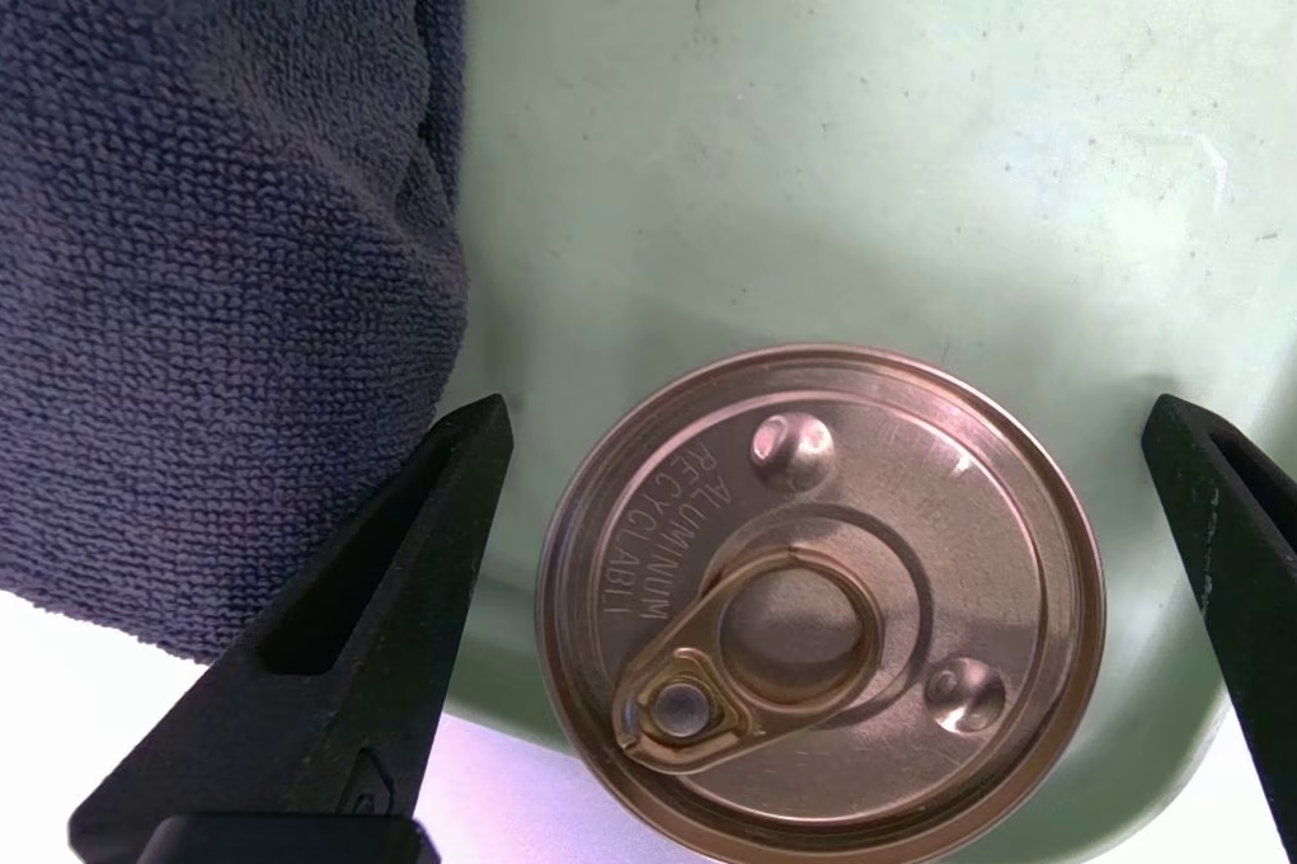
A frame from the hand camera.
[request] Looking at the gold-lidded tin, how wide is it? Tell me briefly.
[reply] I'd put it at 7.2 centimetres.
